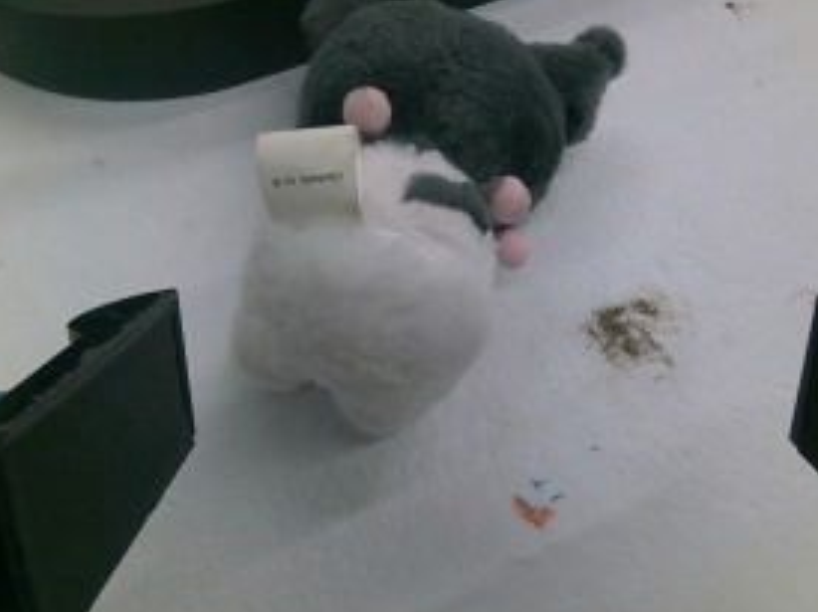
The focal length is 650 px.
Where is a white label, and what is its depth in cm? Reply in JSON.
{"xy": [306, 156], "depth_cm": 10.8}
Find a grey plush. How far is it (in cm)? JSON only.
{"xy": [494, 97], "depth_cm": 13.8}
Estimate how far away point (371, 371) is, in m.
0.11
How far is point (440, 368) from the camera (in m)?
0.12
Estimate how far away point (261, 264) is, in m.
0.11
